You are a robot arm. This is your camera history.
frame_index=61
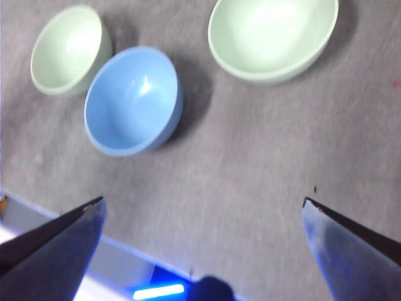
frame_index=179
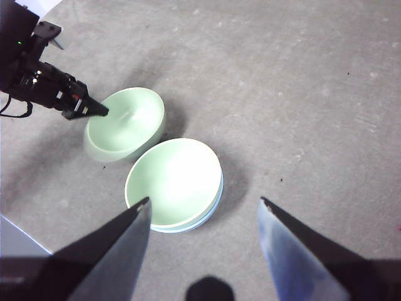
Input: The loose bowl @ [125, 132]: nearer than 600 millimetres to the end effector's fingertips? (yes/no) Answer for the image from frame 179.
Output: Yes
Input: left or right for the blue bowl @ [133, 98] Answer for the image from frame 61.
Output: Left
